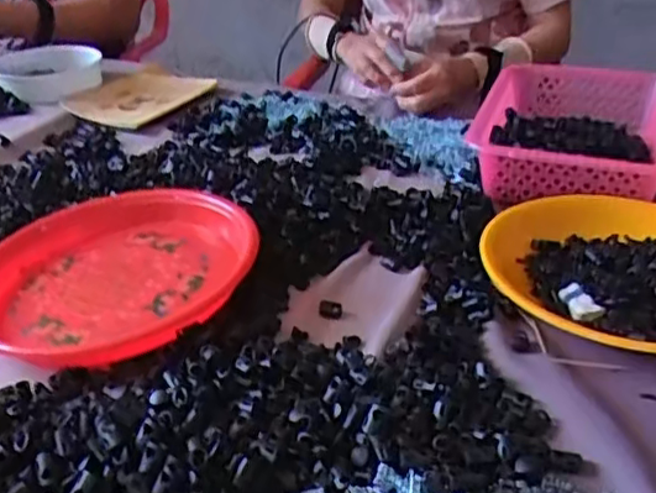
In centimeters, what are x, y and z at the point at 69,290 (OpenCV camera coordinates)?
(-23.3, 4.0, 63.6)

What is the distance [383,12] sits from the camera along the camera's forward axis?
3.855 ft

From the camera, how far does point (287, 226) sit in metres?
0.703

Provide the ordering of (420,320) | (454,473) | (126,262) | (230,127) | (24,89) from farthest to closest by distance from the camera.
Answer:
(24,89) > (230,127) > (126,262) > (420,320) > (454,473)

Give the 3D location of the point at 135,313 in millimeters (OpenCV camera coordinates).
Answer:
(-160, 55, 582)

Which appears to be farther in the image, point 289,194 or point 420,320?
point 289,194

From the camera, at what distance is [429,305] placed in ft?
1.997

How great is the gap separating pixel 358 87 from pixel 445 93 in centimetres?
17.1

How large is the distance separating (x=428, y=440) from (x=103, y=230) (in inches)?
15.88

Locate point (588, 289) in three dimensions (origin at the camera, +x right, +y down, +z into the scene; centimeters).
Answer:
(22.2, 3.7, 60.1)

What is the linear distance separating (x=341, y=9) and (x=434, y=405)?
91.4 centimetres

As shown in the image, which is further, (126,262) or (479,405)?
(126,262)

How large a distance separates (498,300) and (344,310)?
5.19 inches

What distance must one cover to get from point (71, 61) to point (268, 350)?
2.575 ft

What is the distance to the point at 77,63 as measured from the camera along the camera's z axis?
1.110 metres

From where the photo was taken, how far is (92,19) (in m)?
1.344

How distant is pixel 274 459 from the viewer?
429 millimetres

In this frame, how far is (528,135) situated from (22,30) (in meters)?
0.920

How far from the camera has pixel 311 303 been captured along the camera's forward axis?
617mm

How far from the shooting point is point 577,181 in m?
0.729

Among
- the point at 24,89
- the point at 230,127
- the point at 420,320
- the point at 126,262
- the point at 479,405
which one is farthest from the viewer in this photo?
the point at 24,89

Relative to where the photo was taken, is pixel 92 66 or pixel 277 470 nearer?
pixel 277 470

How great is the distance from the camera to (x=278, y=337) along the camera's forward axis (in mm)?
578
